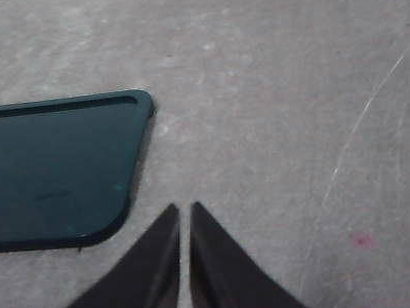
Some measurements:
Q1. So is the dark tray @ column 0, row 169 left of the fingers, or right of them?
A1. left

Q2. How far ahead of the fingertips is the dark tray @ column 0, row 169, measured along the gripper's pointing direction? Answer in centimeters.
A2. 20.6 cm

